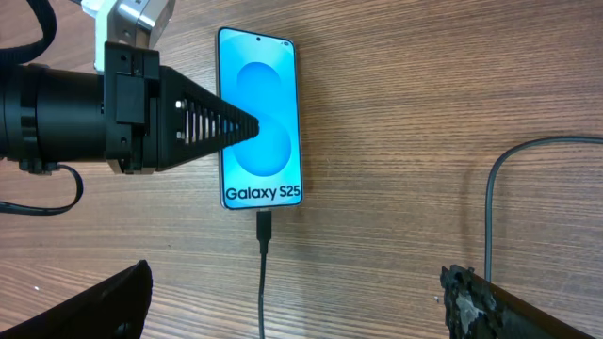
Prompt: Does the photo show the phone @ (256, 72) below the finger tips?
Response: no

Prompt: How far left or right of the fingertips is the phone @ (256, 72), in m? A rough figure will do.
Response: 0.04 meters to the left

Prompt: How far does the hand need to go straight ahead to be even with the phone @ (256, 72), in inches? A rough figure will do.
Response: about 7 inches

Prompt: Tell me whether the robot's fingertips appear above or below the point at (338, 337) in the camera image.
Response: above

